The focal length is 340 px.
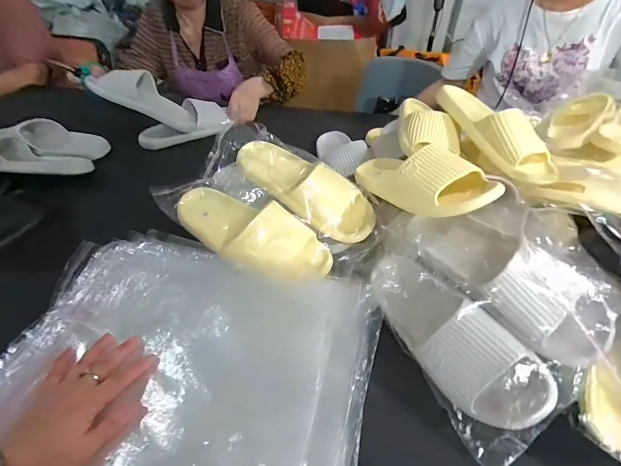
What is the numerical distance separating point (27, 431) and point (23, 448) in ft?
0.063

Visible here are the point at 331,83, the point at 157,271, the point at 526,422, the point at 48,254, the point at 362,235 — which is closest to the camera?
the point at 526,422

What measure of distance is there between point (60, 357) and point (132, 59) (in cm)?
101.4

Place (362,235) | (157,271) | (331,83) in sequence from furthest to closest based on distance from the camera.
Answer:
(331,83), (362,235), (157,271)

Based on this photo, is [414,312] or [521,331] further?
[414,312]

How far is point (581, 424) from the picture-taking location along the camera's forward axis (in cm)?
35.1

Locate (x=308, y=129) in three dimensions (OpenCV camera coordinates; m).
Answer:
(-0.006, -0.323, 1.076)

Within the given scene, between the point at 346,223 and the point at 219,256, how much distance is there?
0.206 m

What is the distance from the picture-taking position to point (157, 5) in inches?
40.87

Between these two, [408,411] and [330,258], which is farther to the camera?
[330,258]

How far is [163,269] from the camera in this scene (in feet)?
1.691

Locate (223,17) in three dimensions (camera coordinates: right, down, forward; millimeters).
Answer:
(-265, -654, 1043)

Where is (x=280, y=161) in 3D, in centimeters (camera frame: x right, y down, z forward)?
(-5.3, -12.6, 60.8)

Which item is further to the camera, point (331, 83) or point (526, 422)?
point (331, 83)

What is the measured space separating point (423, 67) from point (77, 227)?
1475 millimetres

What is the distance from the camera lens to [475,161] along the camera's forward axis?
629 millimetres

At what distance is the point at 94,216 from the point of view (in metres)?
0.774

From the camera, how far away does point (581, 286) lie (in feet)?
1.232

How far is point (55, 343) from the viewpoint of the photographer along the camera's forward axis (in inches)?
17.77

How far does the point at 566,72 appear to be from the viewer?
918 mm

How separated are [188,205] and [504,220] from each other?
1.543 ft

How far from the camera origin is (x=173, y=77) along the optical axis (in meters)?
1.176

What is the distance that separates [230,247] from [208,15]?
88.7 cm
